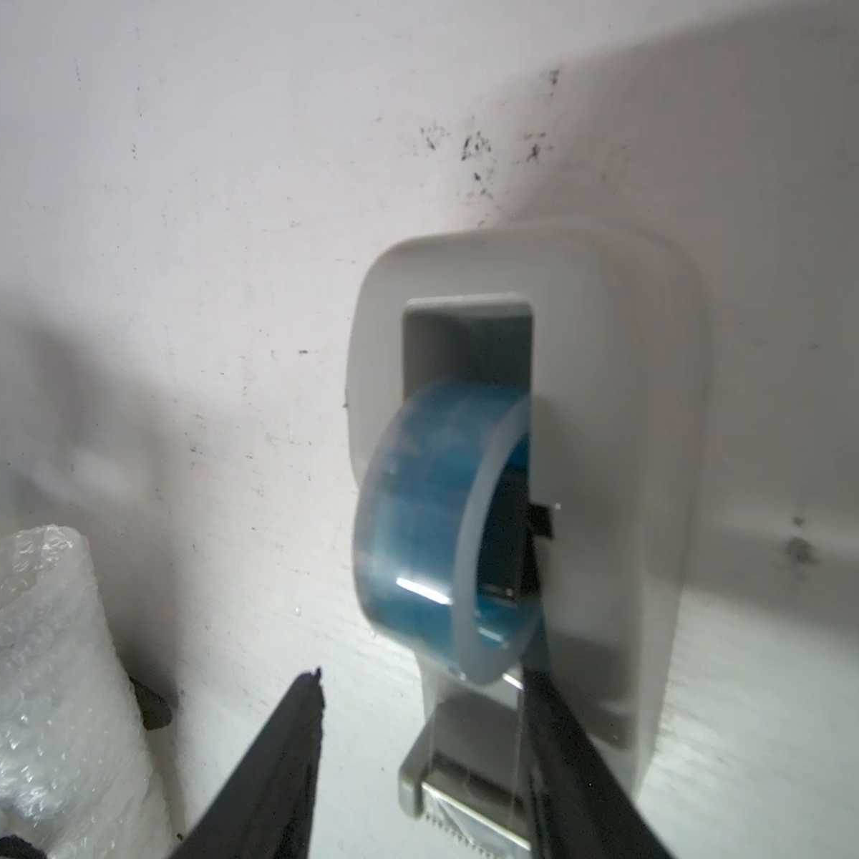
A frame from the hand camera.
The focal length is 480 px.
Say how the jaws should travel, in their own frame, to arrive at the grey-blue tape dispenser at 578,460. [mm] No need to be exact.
Right by 22 millimetres, up by 53 millimetres, back by 4 millimetres.

